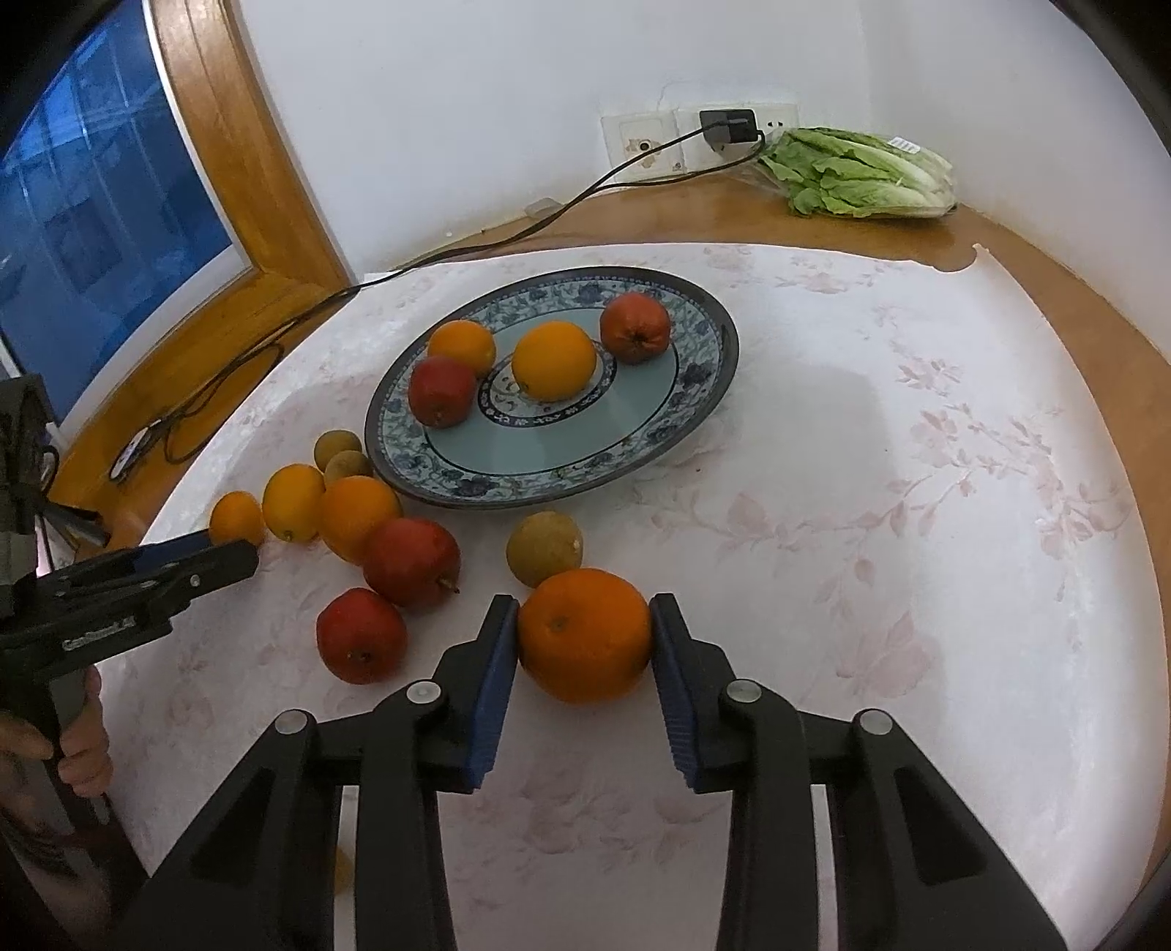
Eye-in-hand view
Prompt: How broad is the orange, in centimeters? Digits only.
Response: 3.3

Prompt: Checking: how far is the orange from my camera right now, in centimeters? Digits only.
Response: 10.1

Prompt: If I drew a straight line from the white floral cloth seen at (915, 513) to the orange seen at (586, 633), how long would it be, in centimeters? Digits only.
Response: 11.9

